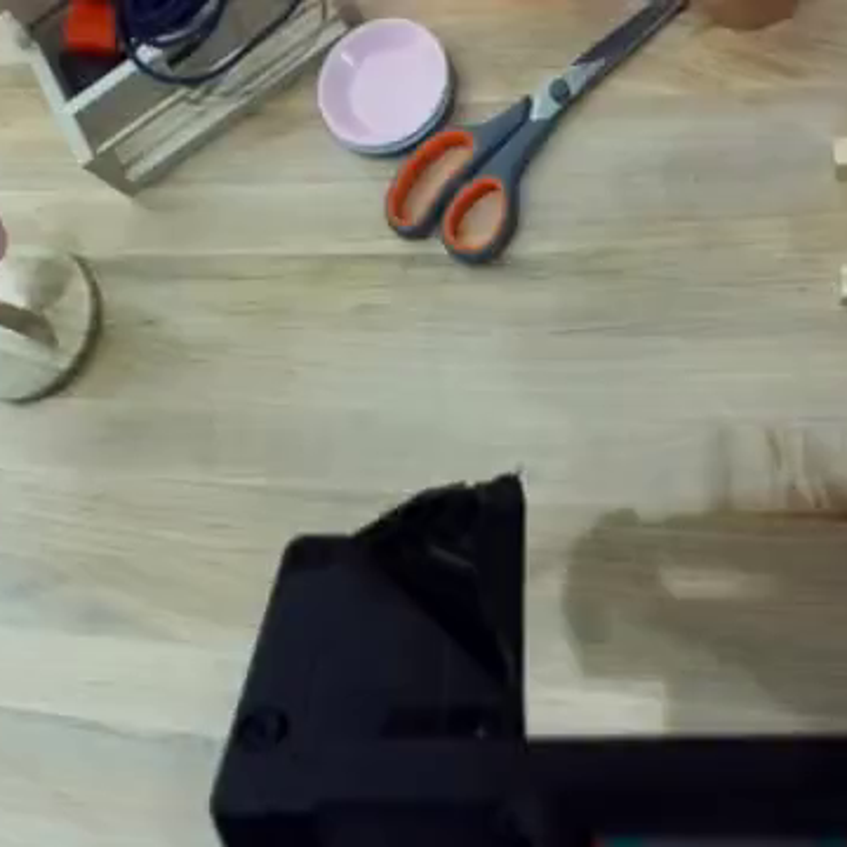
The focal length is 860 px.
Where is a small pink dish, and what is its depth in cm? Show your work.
Pixel: (384, 74)
Edge pixels: (325, 121), (444, 50)
Apparent span = √((444 - 325)² + (121 - 50)²) = 139 px
Physical span ≈ 8.0 cm
Depth = focal length · physical span / apparent span = 860 · 8.0 / 139 = 49.5 cm
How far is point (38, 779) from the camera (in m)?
0.48
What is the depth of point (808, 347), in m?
0.43
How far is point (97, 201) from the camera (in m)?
0.55
